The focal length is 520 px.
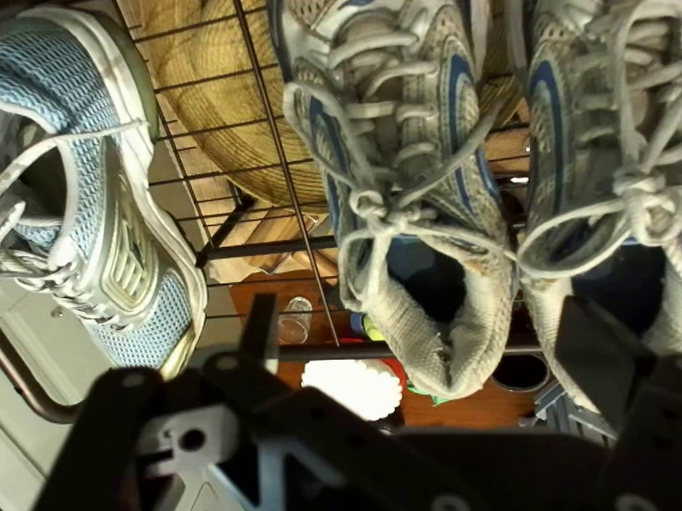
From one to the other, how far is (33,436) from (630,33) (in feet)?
6.13

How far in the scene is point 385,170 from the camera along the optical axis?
0.745 feet

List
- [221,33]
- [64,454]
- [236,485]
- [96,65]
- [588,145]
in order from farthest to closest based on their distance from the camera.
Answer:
[221,33] → [96,65] → [588,145] → [236,485] → [64,454]

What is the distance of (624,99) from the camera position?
8.01 inches

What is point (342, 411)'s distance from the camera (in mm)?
92

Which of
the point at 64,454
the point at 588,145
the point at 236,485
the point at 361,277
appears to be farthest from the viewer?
the point at 361,277

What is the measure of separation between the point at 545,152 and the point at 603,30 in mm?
49

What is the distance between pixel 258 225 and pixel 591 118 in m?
0.53

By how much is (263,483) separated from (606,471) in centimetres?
5.8

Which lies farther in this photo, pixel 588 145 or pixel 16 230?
pixel 16 230

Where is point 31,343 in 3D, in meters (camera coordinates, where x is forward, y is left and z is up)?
(1.645, 1.003, -0.285)

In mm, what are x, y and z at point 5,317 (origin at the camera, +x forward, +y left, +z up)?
(1567, 1039, -193)

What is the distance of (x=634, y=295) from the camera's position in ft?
0.85

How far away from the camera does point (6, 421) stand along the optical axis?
1.50m

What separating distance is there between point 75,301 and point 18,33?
0.477 ft

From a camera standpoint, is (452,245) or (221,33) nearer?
(452,245)

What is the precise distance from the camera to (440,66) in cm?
22.3

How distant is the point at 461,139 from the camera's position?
0.753 feet

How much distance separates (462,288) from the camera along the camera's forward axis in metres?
0.31

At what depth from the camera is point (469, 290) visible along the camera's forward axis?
0.27 m

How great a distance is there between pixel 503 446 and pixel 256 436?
1.75 inches

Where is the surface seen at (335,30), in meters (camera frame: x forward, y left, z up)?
(0.232, 0.003, 0.100)
